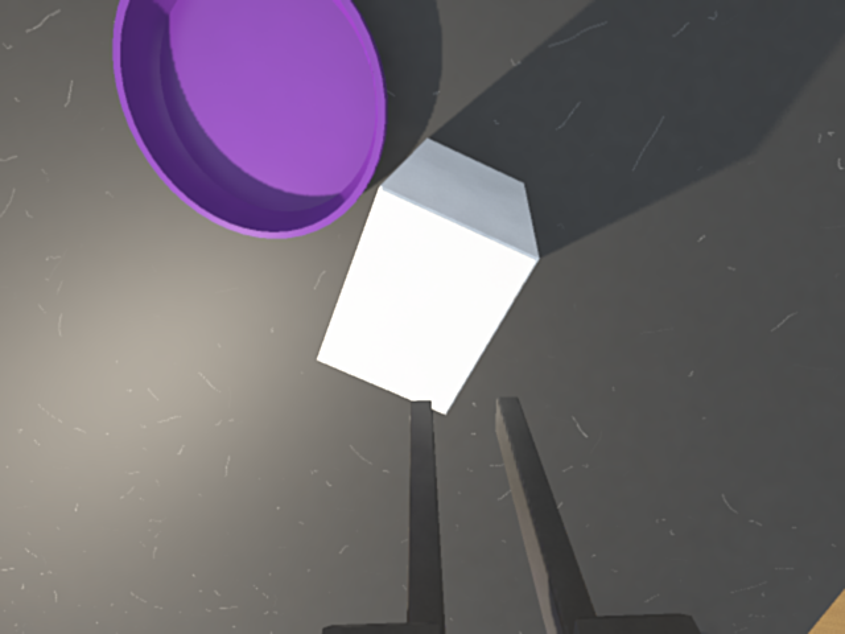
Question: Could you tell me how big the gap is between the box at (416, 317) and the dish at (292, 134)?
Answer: approx. 1.4 cm

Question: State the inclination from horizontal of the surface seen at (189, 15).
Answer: approx. 0°

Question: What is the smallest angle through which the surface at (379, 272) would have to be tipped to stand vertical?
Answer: approx. 90°

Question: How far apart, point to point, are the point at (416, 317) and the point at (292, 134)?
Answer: approx. 12.4 cm

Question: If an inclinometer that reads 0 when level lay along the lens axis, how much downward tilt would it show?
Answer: approx. 60°

